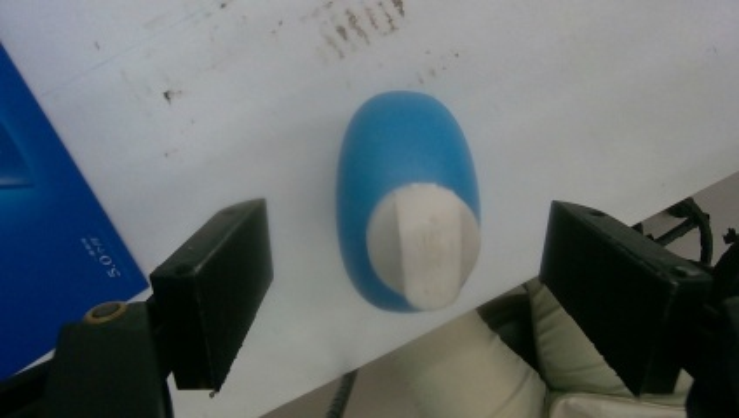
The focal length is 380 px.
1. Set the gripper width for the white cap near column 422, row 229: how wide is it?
0.032 m
